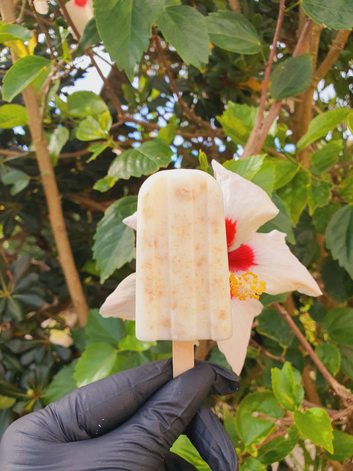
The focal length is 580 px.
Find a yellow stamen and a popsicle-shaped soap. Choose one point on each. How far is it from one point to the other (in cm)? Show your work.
Yellow stamen: at (246, 286), depth ≈ 28.5 cm
Popsicle-shaped soap: at (181, 262), depth ≈ 26.2 cm
Offset in the image plane ≈ 3.5 cm
Depth offset = 28.5 - 26.2 = 2.3 cm
Distance = √(offset in the image plane² + depth offset²) = √(3.5² + 2.3²) = 4.2 cm
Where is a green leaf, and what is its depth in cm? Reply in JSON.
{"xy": [114, 237], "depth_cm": 35.7}
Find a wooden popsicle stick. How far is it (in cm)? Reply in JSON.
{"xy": [182, 356], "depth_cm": 28.6}
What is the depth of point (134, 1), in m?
0.292
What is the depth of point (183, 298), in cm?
26.3
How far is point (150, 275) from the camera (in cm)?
26.3
